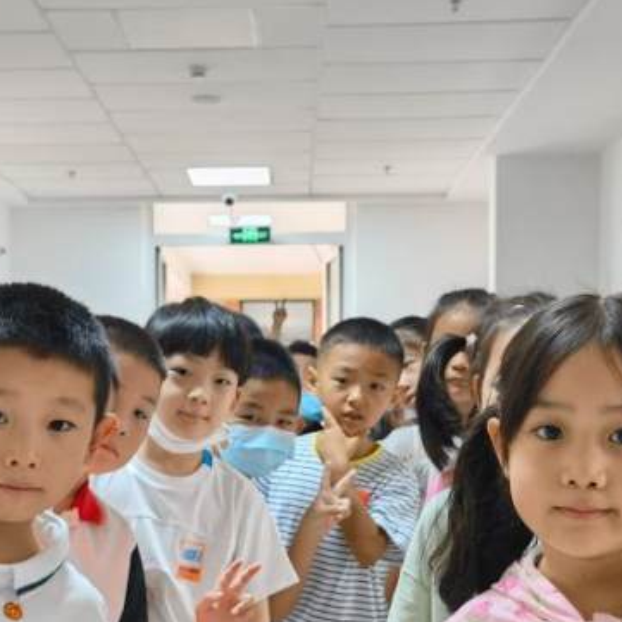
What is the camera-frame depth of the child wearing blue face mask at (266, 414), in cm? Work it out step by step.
Edge pixels: (287, 350), (247, 477)
Real span parallel to the image plane ≈ 27.9 cm
Span in the image = sqrt((287 - 247)^2 + (477 - 350)^2) = 133 px
Focal length ≈ 1130 px
Depth = focal length * real span / span in the image = 1130 * 27.9 / 133 = 237.0 cm
